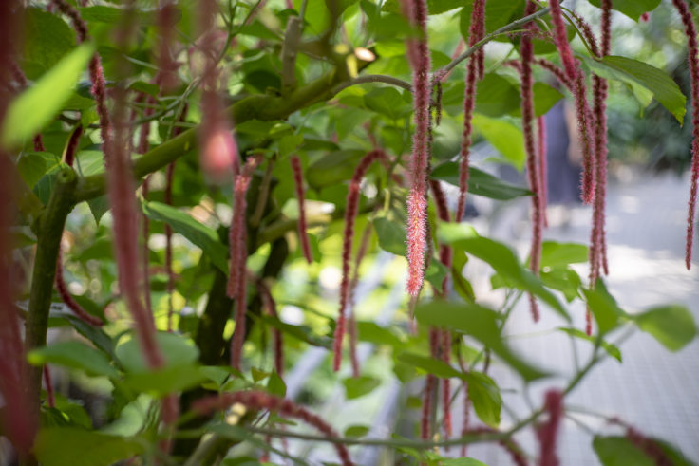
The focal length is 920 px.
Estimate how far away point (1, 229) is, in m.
0.628
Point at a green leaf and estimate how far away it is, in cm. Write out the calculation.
Pixel: (475, 327)
Edge pixels: (424, 303), (545, 373)
Size in pixels = sqrt((545 - 424)^2 + (373 - 303)^2) = 140 px
Physical size: about 10.9 cm
Distance = focal length * physical size / size in pixels = 920 * 10.9 / 140 = 71.6 cm
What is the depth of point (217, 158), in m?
0.616
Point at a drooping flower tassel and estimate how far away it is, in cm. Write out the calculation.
Pixel: (348, 248)
Edge pixels: (332, 369), (370, 151)
Size in pixels = sqrt((370 - 332)^2 + (369 - 151)^2) = 221 px
Physical size: about 27.1 cm
Distance = focal length * physical size / size in pixels = 920 * 27.1 / 221 = 112.8 cm
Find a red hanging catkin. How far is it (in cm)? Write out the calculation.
Pixel: (443, 291)
Edge pixels: (437, 181), (446, 438)
Size in pixels = sqrt((446 - 437)^2 + (438 - 181)^2) = 257 px
Physical size: about 31.8 cm
Distance = focal length * physical size / size in pixels = 920 * 31.8 / 257 = 113.8 cm
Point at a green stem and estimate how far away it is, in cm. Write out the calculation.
Pixel: (46, 270)
Edge pixels: (36, 413), (65, 168)
Size in pixels = sqrt((65 - 36)^2 + (413 - 168)^2) = 247 px
Physical size: about 25.0 cm
Distance = focal length * physical size / size in pixels = 920 * 25.0 / 247 = 93.1 cm
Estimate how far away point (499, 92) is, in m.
1.167
